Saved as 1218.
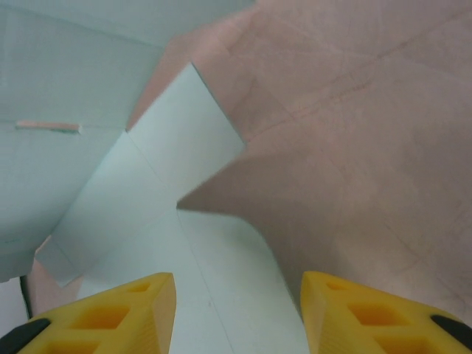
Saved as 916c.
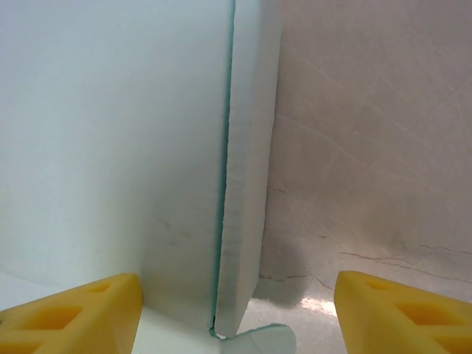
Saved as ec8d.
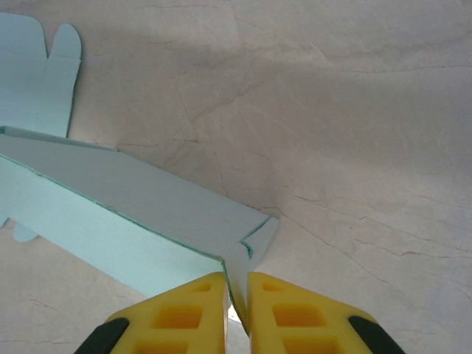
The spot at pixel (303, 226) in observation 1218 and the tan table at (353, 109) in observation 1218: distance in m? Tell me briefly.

Approximately 0.049m.

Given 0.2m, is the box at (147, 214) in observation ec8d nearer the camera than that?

yes

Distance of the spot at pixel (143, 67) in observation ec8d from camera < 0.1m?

no

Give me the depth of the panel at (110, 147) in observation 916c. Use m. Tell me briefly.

The panel at (110, 147) in observation 916c sits about 0.097m away.

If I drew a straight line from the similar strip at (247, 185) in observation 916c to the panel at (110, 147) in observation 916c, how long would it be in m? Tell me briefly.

My estimate is 0.048m.

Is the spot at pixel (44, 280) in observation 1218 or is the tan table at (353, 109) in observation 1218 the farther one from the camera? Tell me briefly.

The spot at pixel (44, 280) in observation 1218 lies farther out.

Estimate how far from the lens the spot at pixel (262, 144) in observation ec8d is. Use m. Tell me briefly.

The camera is 0.221m from the spot at pixel (262, 144) in observation ec8d.

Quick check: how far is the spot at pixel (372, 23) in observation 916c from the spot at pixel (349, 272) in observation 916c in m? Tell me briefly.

It comes to 0.084m.

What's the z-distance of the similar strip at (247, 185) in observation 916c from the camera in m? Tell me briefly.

About 0.083m.

